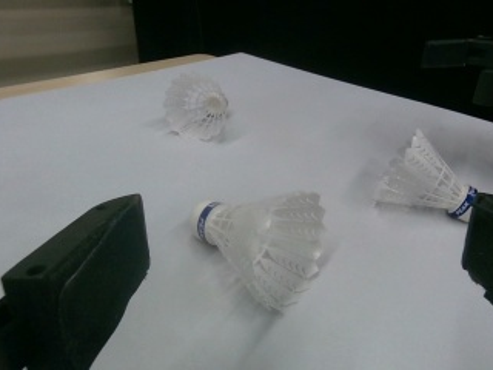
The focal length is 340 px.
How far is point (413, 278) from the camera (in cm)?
20.7
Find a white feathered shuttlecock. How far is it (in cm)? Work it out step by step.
Position in the image: (196, 104)
Edge pixels: (165, 98), (226, 114)
Apparent span = sqrt((226 - 165)^2 + (114 - 98)^2) = 63 px
True span: about 6.6 cm
Depth = focal length * true span / apparent span = 340 * 6.6 / 63 = 35.6 cm
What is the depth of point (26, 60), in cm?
125.4
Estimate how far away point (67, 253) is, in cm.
6.1
